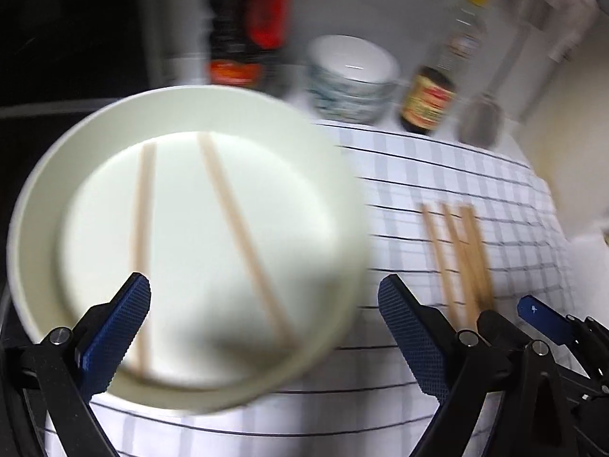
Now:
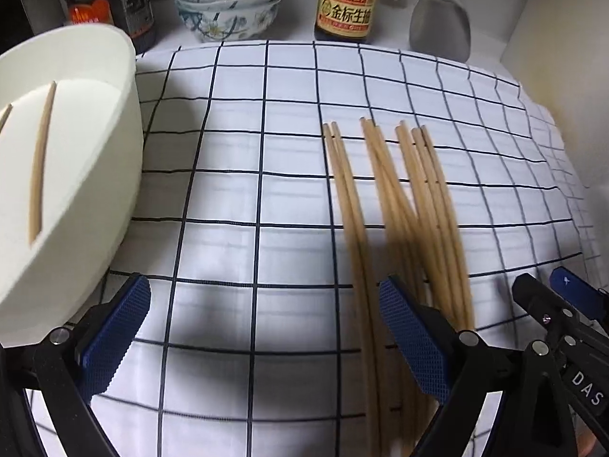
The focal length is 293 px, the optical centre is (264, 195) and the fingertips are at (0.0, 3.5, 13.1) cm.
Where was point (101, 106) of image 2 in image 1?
[268, 171]
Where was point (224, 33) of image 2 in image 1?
[347, 118]
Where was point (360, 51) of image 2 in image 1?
[436, 144]
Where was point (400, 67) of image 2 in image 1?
[459, 158]
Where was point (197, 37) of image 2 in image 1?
[320, 113]
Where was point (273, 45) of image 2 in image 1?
[382, 135]
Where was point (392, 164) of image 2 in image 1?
[455, 231]
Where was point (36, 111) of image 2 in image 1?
[194, 158]
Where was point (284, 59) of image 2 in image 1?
[391, 148]
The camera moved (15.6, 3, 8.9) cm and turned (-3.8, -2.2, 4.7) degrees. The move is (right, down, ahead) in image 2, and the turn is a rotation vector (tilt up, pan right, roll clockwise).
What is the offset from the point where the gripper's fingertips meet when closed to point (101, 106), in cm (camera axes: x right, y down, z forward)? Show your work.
In image 1: (268, 171)
Lens distortion: too large to triangulate
Depth ≈ 20.9 cm
Right of the camera ≈ -13.6 cm
Down from the camera ≈ -7.3 cm
From the fingertips = (right, down, depth) - fingertips = (-13.6, -7.3, 20.9) - (0.0, 3.5, 13.1) = (-13.6, -10.8, 7.8) cm
Would the fingertips close on that exact spot? no
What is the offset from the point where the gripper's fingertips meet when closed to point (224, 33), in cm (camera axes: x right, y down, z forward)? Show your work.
In image 1: (347, 118)
Lens distortion: too large to triangulate
Depth ≈ 26.2 cm
Right of the camera ≈ -4.0 cm
Down from the camera ≈ -16.3 cm
From the fingertips = (right, down, depth) - fingertips = (-4.0, -16.3, 26.2) - (0.0, 3.5, 13.1) = (-4.0, -19.8, 13.1) cm
Would the fingertips close on that exact spot? no
